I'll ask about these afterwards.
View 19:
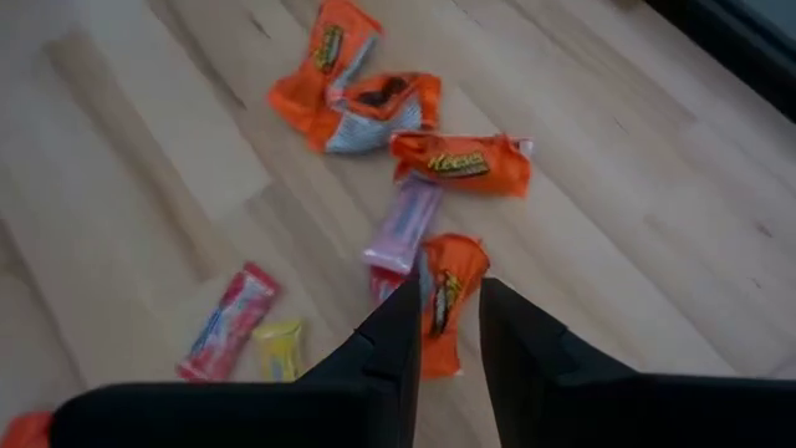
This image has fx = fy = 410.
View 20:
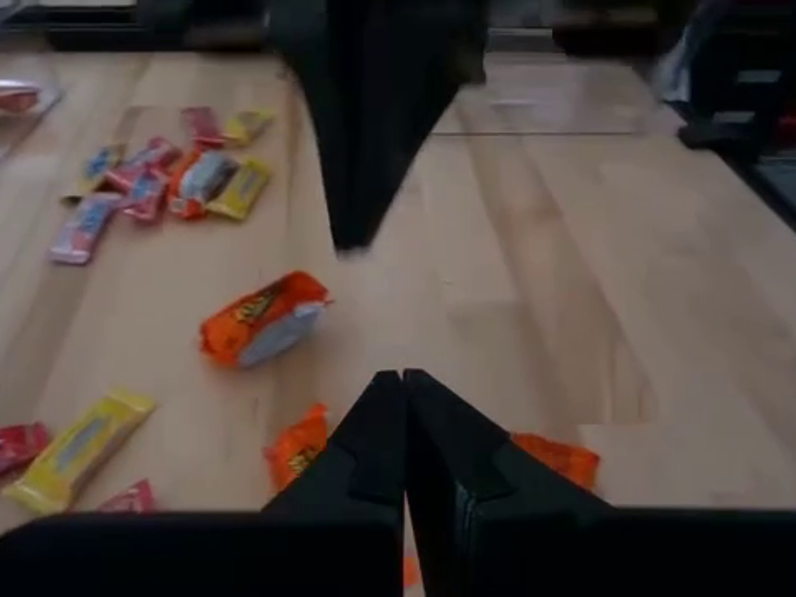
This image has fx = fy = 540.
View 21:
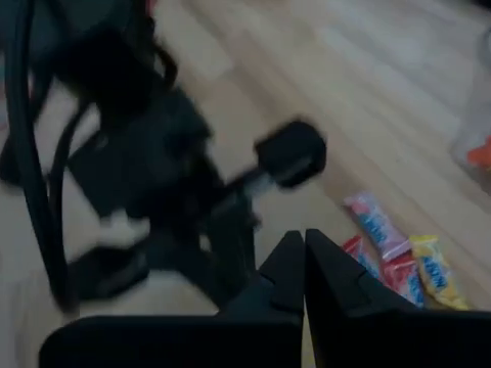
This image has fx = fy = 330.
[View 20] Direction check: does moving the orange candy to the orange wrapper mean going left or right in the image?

right

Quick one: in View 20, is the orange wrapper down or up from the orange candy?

down

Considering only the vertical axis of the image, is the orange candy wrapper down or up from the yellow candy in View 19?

up

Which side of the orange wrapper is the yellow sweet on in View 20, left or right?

left

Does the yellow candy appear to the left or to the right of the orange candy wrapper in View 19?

left

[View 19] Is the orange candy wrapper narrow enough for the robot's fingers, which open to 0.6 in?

no

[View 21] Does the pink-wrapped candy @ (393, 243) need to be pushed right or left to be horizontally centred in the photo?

left

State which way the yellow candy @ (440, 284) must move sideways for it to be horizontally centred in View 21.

left

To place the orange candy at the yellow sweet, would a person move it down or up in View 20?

down

